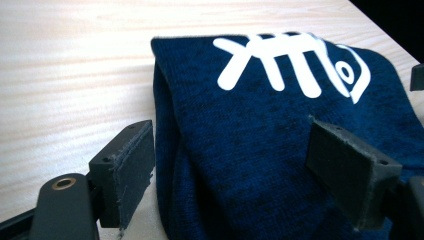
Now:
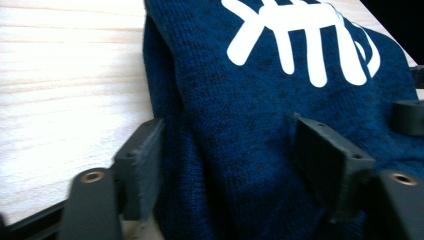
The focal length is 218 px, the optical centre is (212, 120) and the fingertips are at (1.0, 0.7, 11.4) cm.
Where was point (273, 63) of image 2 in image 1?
[262, 83]
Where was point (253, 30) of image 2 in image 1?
[241, 60]
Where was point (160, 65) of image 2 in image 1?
[165, 99]
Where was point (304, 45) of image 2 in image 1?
[290, 66]
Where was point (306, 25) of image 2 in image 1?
[289, 51]
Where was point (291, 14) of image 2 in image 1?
[275, 44]
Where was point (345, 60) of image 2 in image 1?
[332, 76]
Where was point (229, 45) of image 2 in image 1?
[220, 74]
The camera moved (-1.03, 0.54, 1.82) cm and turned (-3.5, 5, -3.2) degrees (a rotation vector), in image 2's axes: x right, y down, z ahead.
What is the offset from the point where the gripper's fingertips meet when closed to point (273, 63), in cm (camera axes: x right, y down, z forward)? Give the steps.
Same point in image 1: (262, 83)
Lens distortion: small
With the camera's turn undone = (262, 83) rotated by (3.5, -5, 3.2) degrees = (245, 72)
Disparity in x = 245 - 273 = -28 px
Pixels from centre = 245 - 212 = 33 px
Depth = (focal length * move right - pixels from centre * move ahead) / disparity = (218 * (-1.03) - 33 * 1.82) / (-28) = (-224.54 - 60.06) / (-28) = -284.6 / (-28) = 10.2 cm
Right of the camera = (x - centre x) * depth / focal length = (273 - 212) * 10.2 / 218 = 2.9 cm
Down from the camera = (y - centre y) * depth / focal length = (63 - 120) * 10.2 / 218 = -2.7 cm
Offset = (right, down, depth) - fingertips = (2.9, -2.7, 10.2) - (1.0, 0.7, 11.4) = (1.9, -3.4, -1.2) cm
Between the fingers? no
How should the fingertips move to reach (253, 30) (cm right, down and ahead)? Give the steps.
Same point in image 1: (241, 60)
Lens distortion: small
With the camera's turn undone = (241, 60) rotated by (3.5, -5, 3.2) degrees = (226, 47)
Disparity in x = 226 - 253 = -27 px
Pixels from centre = 226 - 212 = 14 px
Depth = (focal length * move right - pixels from centre * move ahead) / disparity = (218 * (-1.03) - 14 * 1.82) / (-27) = (-224.54 - 25.48) / (-27) = -250.02 / (-27) = 9.3 cm
Right of the camera = (x - centre x) * depth / focal length = (253 - 212) * 9.3 / 218 = 1.7 cm
Down from the camera = (y - centre y) * depth / focal length = (30 - 120) * 9.3 / 218 = -3.8 cm
Offset = (right, down, depth) - fingertips = (1.7, -3.8, 9.3) - (1.0, 0.7, 11.4) = (0.7, -4.5, -2.1) cm
Between the fingers? no
